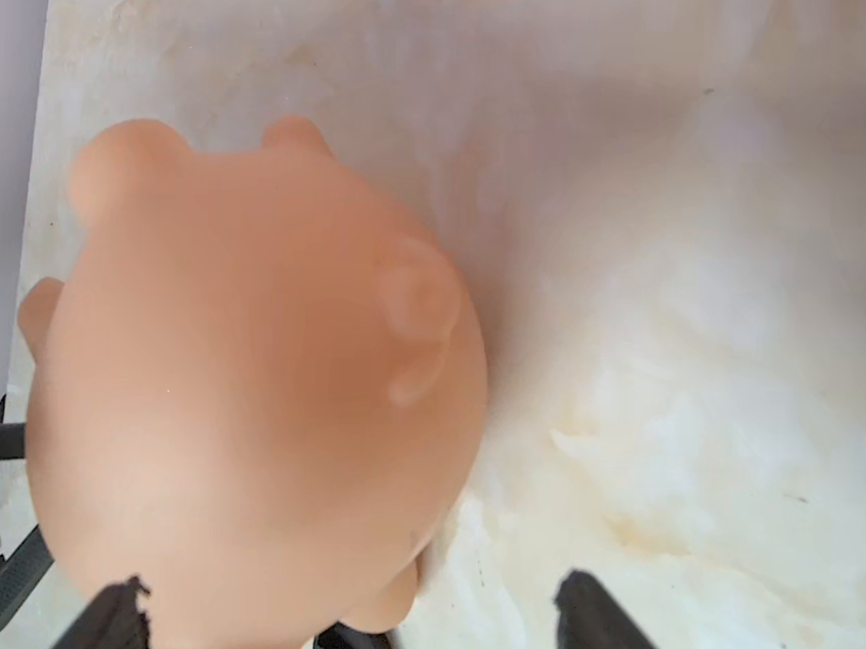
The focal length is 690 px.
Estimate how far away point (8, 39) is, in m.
0.530
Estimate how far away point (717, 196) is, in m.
0.147
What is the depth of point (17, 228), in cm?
55.6
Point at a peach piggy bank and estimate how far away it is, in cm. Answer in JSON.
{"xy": [259, 394], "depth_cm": 12.7}
